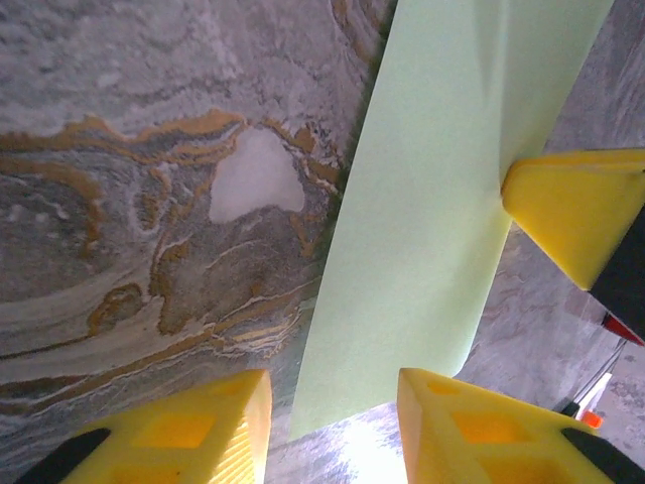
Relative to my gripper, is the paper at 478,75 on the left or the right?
Pretty sure it's right.
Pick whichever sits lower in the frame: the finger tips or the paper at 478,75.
In the frame, the finger tips appear lower than the paper at 478,75.
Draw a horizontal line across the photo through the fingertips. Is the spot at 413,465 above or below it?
The spot at 413,465 appears below the fingertips in the photo.
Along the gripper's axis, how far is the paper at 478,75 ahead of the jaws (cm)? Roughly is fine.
Something like 5 centimeters.
